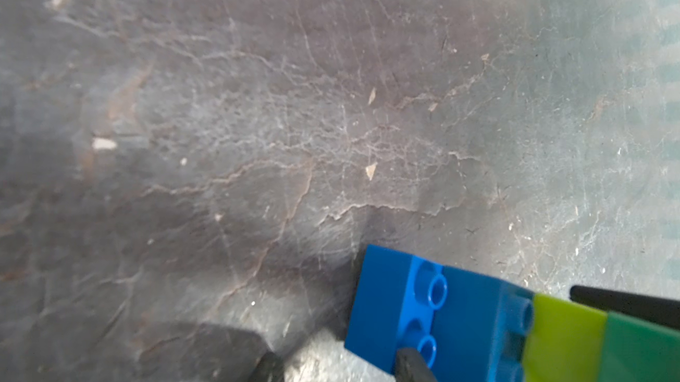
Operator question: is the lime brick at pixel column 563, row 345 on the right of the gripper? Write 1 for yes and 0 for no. 1
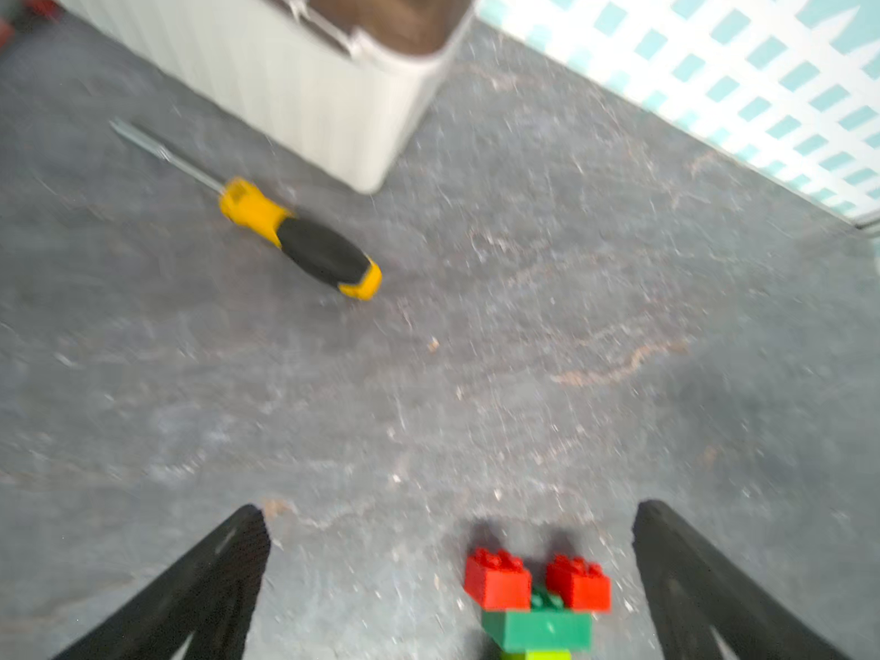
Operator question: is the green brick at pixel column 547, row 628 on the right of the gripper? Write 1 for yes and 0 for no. 1
